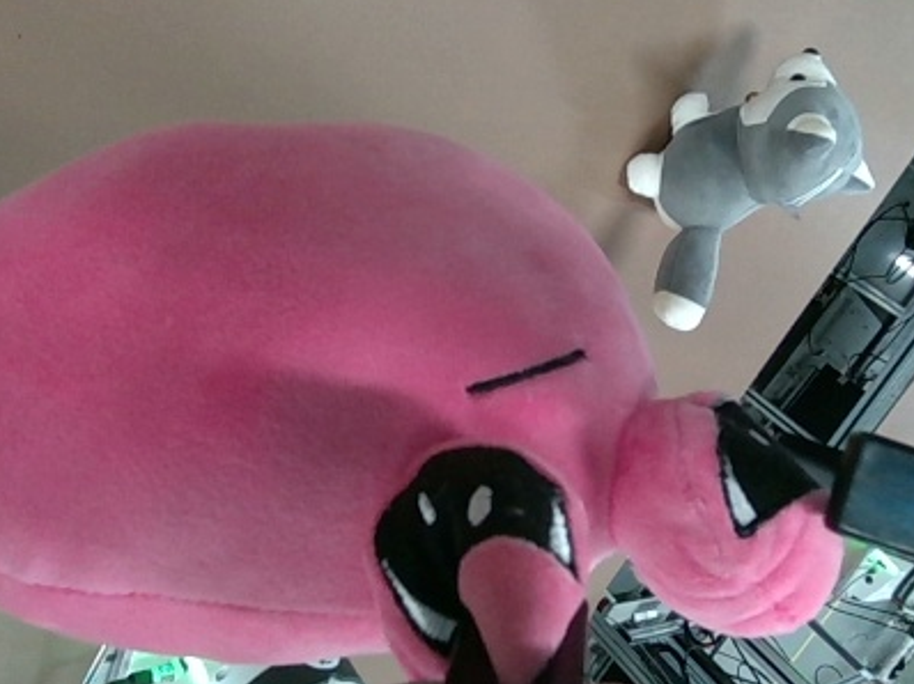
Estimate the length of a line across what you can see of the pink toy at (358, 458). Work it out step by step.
Real span ≈ 12.7 cm
Edges: (281, 662), (475, 154)
Apparent span = sqrt((475 - 281)^2 + (662 - 154)^2) = 544 px
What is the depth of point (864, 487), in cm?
27.1
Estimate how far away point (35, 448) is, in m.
0.178
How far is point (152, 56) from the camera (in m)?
0.494
